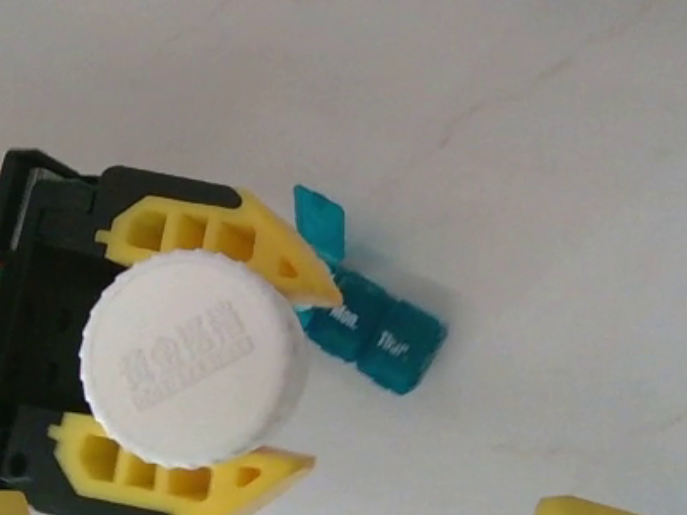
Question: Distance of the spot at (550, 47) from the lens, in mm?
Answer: ~334 mm

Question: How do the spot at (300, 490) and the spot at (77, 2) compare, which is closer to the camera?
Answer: the spot at (300, 490)

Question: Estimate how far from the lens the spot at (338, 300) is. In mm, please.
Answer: ~181 mm

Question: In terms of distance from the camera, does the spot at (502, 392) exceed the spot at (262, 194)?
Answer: no

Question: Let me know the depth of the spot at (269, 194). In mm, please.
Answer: ~372 mm

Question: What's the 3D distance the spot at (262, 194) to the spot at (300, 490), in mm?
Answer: ~160 mm

